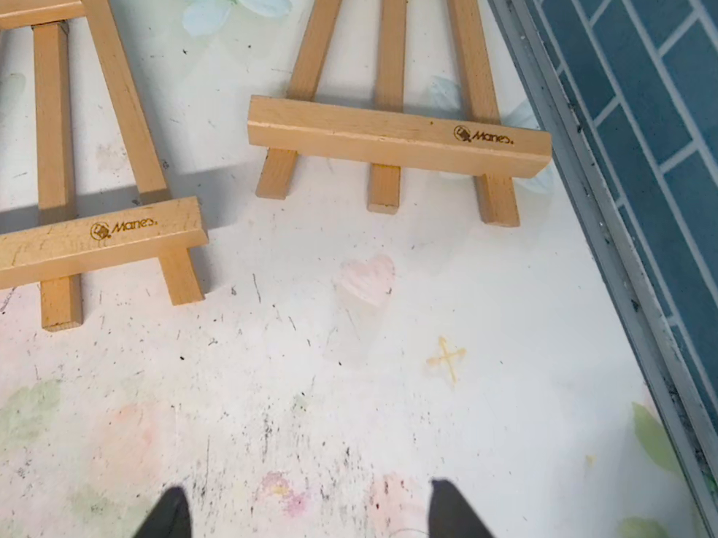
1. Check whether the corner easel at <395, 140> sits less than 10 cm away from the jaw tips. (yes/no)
No
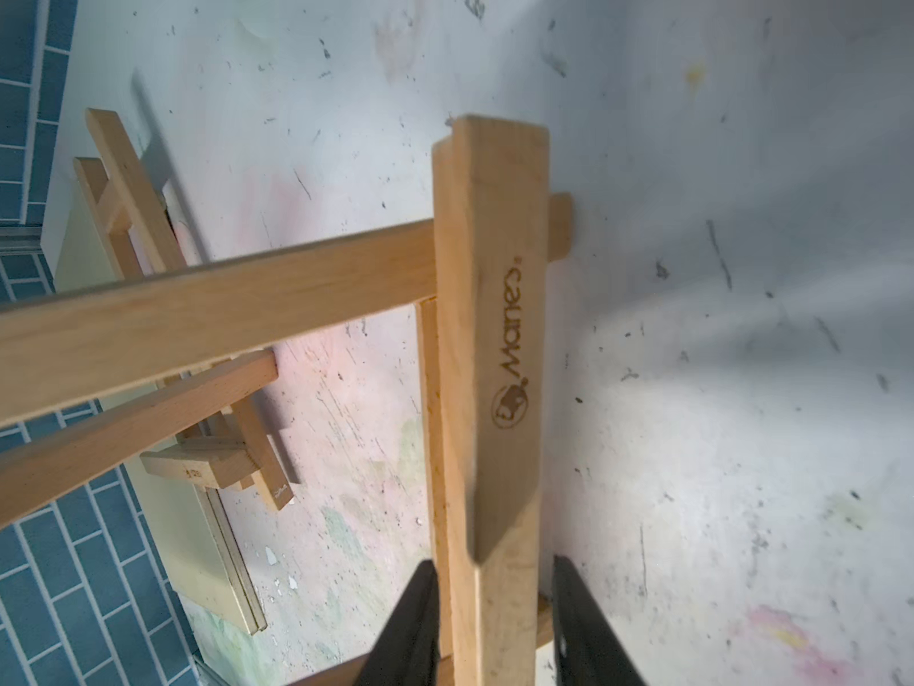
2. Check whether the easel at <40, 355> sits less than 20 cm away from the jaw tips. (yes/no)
Yes
